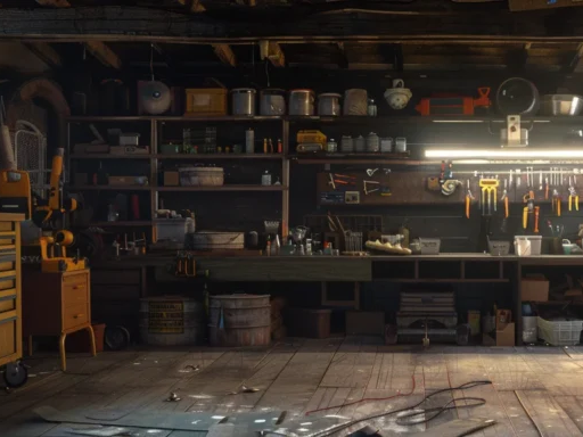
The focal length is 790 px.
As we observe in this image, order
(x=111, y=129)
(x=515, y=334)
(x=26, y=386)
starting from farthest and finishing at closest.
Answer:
1. (x=111, y=129)
2. (x=515, y=334)
3. (x=26, y=386)

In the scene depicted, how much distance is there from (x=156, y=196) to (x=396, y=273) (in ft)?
8.45

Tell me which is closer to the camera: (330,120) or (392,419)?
(392,419)

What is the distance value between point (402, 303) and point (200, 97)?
2911mm

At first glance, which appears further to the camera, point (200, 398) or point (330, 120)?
point (330, 120)

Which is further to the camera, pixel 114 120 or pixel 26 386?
pixel 114 120

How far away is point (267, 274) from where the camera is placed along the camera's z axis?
7628mm

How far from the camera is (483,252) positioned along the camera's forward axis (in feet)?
26.8

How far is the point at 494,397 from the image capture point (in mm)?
5006

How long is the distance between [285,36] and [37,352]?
358cm

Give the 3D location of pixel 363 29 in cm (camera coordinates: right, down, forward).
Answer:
(56, -147, 612)

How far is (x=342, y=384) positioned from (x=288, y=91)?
3749 mm

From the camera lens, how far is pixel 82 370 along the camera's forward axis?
21.1 ft

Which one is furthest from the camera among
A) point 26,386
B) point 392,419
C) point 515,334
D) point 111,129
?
point 111,129

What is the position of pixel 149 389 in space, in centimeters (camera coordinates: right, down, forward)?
(-96, 117, 560)

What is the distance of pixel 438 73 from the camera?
8.27m

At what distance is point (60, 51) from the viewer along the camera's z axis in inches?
334

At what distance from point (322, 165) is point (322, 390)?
352 centimetres

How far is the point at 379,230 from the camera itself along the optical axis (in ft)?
27.3

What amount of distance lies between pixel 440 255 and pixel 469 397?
2.76m

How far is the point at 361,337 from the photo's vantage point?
311 inches

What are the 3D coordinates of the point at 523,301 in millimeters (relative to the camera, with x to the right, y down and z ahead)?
(2197, 787, 7332)

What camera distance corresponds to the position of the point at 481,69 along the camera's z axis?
8.19 metres
